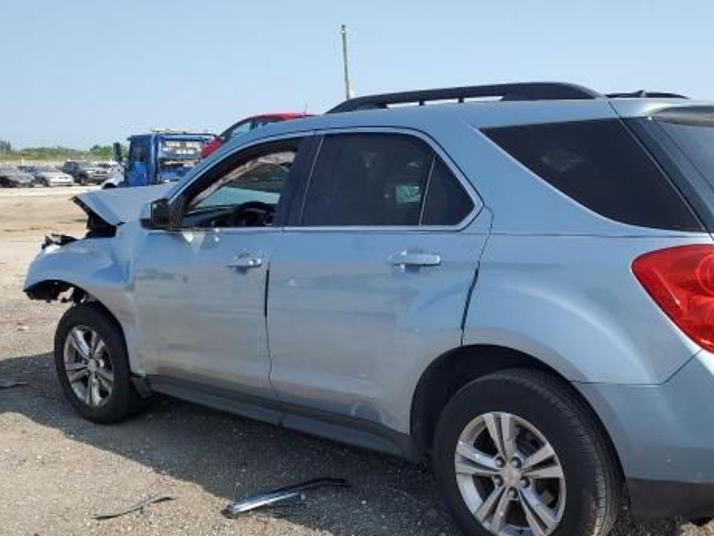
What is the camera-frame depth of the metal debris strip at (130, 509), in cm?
385.0
